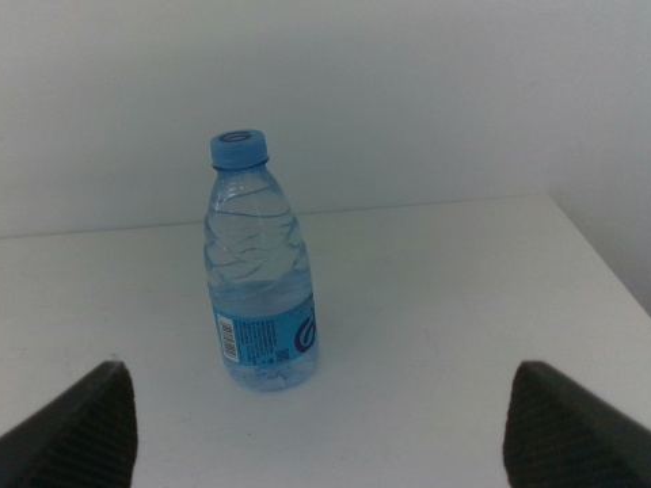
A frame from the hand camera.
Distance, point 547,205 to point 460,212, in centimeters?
8.4
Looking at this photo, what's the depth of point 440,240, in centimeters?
57.4
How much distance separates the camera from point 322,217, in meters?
0.642
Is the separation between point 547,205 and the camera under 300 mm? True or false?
False.
